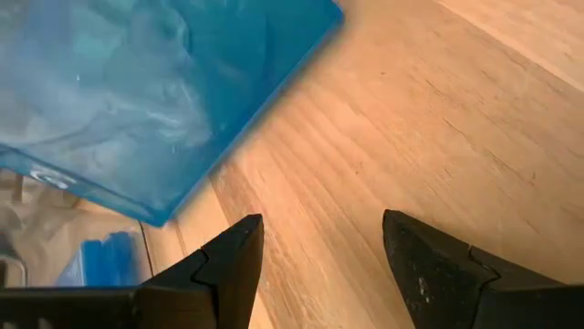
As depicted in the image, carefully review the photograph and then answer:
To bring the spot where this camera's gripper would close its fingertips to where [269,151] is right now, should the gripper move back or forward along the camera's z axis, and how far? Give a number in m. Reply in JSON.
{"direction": "forward", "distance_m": 0.029}

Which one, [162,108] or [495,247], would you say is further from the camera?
[162,108]

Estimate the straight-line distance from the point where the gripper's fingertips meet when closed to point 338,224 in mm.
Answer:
9

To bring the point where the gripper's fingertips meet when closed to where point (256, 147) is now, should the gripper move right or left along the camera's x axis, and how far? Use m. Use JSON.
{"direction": "left", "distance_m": 0.028}

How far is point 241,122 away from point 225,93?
16mm

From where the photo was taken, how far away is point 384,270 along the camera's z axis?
103 mm

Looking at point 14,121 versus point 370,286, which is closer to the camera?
point 370,286

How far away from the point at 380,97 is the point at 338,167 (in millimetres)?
31

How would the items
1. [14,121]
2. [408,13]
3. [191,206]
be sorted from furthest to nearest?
[191,206], [14,121], [408,13]

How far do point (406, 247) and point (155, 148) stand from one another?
118 mm

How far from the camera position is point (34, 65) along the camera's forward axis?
0.385 feet

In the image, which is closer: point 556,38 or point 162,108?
point 556,38

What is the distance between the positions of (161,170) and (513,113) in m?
0.14

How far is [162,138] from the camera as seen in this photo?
0.14 m

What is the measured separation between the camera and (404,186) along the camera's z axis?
101mm

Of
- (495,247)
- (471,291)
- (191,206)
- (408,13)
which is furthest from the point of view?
(191,206)

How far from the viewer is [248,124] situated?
145 millimetres

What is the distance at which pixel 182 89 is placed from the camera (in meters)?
0.13

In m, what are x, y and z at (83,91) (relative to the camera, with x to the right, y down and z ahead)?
(-0.089, -0.032, 0.124)

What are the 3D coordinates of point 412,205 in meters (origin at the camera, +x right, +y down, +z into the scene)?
(0.040, 0.013, 0.099)

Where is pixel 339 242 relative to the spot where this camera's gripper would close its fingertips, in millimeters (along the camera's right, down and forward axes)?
(7, 10, 4)

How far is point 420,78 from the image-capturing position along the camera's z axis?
10.1cm

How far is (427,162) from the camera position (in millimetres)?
97

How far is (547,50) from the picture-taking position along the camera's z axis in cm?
8.1

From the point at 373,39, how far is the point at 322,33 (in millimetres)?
23

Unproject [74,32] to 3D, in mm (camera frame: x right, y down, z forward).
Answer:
(-86, -53, 114)
